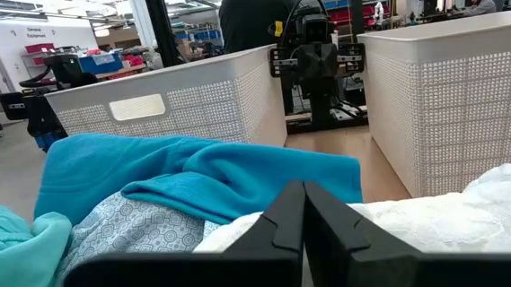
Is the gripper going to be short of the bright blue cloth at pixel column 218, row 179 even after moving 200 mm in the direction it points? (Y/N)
N
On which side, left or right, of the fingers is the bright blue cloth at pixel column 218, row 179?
left
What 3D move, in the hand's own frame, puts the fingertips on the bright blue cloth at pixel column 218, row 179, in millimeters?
54 mm to the left, then 42 mm down, then 100 mm forward
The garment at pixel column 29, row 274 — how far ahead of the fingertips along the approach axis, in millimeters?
25 mm
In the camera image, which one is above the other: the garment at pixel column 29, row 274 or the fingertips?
the fingertips
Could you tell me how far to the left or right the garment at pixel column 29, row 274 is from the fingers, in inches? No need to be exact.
6 in to the left
